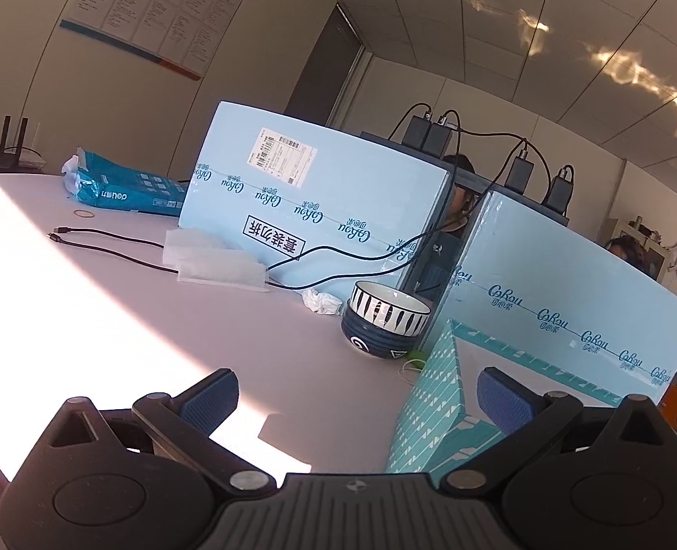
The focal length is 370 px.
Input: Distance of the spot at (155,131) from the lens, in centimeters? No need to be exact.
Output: Around 189 centimeters.
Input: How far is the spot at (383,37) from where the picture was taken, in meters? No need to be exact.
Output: Around 3.21 meters.
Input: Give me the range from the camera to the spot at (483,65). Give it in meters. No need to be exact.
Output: Around 2.87 meters.
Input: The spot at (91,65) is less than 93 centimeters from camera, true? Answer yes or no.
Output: No.
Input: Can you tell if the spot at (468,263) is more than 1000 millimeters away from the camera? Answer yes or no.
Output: No.
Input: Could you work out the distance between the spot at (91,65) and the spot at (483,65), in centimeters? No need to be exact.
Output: Around 315 centimeters.
